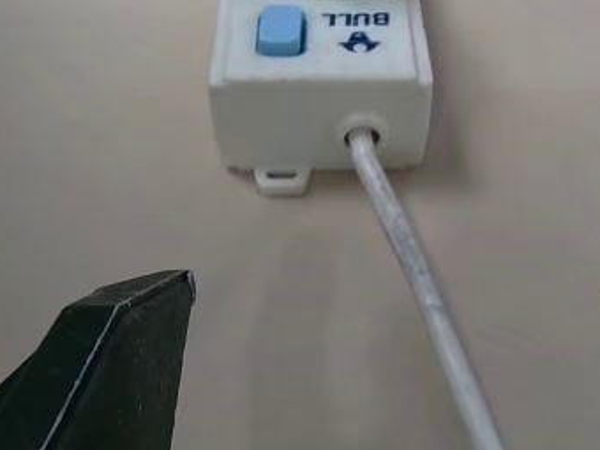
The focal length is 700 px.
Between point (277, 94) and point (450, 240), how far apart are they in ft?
0.20

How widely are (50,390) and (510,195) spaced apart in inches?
6.22

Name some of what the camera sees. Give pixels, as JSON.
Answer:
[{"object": "thin white cord", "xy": [438, 325]}]

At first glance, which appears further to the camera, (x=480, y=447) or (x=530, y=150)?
(x=530, y=150)

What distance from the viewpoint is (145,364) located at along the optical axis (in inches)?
3.22

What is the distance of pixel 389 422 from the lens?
0.15m

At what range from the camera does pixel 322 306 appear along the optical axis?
0.17 meters

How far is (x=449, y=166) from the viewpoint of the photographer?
0.21 m

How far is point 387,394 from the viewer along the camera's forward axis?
0.15 metres

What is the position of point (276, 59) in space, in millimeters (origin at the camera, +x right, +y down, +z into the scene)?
(-6, -41, 175)

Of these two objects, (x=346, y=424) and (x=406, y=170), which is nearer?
(x=346, y=424)

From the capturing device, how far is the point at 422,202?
0.647 feet

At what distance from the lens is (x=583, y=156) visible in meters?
0.21

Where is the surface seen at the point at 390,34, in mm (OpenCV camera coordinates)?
(24, -50, 181)

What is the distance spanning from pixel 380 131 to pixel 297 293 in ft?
0.15

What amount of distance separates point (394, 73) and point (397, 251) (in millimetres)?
44

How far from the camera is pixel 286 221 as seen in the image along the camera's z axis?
0.19 meters
